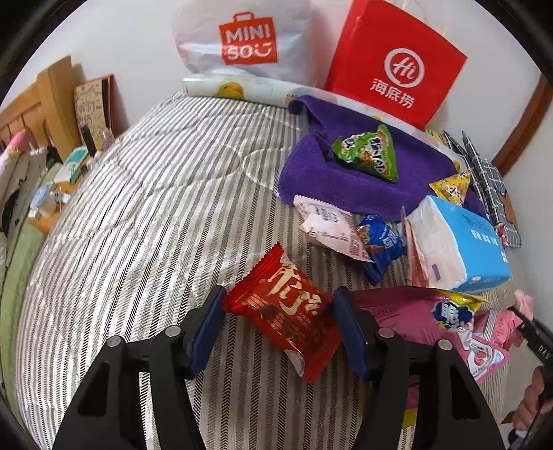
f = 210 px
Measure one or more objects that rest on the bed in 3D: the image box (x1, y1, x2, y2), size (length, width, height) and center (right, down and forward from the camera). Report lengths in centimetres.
light pink snack packet: [293, 195, 372, 262]; [6.9, 4.3, 2.9]; [3.5, 0.2, 15.7] cm

